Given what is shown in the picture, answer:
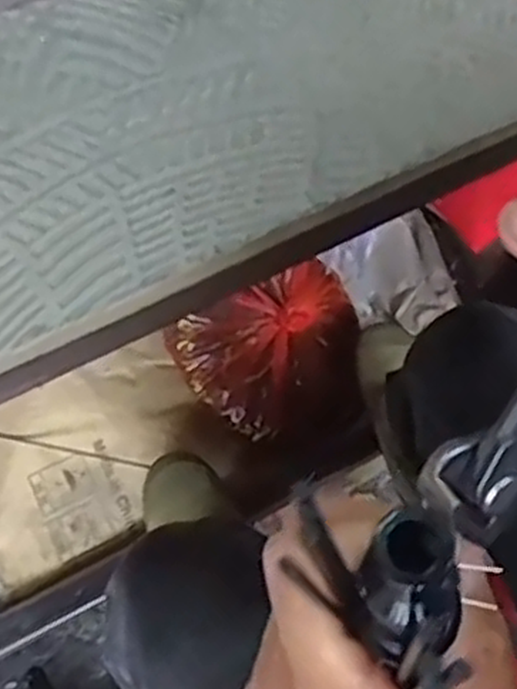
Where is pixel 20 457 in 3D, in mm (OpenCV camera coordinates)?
(-279, 130, 1020)

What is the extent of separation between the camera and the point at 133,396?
103.7cm

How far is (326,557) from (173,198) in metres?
0.199

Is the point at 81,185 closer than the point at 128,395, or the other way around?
the point at 81,185

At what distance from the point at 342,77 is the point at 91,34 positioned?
124mm

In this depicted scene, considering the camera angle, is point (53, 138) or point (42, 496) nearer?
point (53, 138)

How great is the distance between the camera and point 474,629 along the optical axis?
0.204 meters

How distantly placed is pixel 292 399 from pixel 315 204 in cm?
69.6

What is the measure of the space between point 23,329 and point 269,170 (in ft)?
0.397

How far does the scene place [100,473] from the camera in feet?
3.314

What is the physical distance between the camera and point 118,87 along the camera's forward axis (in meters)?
0.377

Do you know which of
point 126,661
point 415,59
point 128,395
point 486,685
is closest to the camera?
point 486,685

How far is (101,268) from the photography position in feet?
1.117

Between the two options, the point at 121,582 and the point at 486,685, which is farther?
the point at 121,582

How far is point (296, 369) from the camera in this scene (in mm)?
1041

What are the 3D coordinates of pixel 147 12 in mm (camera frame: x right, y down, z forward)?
(-55, -165, 397)

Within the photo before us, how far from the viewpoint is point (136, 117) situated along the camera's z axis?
370 mm

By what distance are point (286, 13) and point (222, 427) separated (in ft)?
2.226

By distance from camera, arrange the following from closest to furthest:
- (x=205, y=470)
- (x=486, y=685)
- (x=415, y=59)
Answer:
(x=486, y=685)
(x=415, y=59)
(x=205, y=470)

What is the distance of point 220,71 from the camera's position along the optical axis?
1.239ft

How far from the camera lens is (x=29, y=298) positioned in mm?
338

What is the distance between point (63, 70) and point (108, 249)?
102 millimetres

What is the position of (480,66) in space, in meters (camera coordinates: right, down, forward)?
(0.105, -0.131, 0.369)
